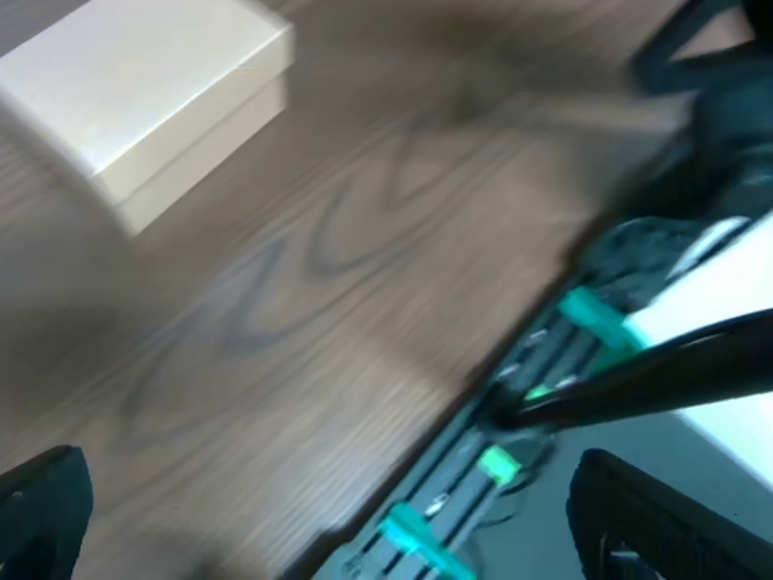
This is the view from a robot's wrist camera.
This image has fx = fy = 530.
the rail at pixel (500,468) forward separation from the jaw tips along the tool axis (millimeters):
223
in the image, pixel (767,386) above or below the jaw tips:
above
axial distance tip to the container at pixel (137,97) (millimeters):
335
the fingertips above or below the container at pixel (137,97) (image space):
below
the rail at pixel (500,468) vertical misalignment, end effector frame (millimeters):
down: 220
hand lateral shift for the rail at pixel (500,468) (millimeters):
right: 131
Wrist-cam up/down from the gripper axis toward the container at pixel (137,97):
up
